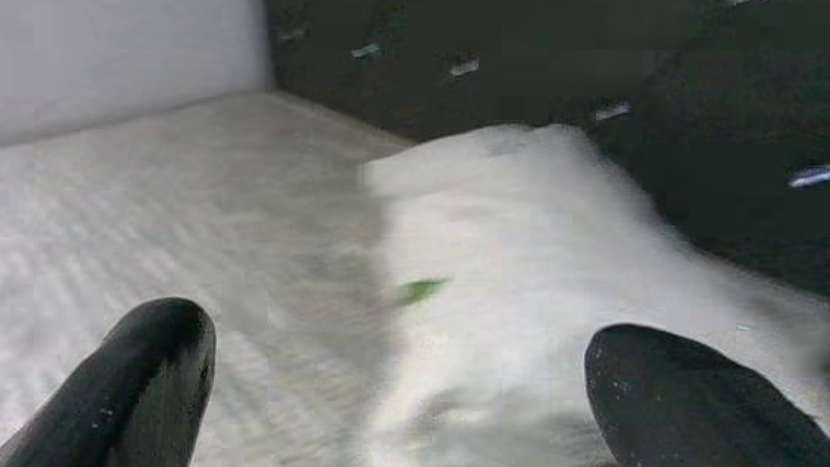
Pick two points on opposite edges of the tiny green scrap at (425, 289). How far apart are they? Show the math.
True size ≈ 4.4 cm
Opposite edges: (398, 296), (440, 286)
Size in the image = √((440 − 398)² + (296 − 286)²) = 43 px
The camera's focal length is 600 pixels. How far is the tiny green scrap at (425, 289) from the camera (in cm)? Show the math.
Distance from the camera = focal length × true size ÷ size in the image = 600 × 4.4 ÷ 43 = 61.4 cm
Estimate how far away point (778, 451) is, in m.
0.064
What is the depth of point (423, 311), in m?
0.552
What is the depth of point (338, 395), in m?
0.627
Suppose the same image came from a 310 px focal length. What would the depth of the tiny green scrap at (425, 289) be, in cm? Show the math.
Distance from the camera = focal length × true size ÷ size in the image = 310 × 4.4 ÷ 43 = 31.7 cm
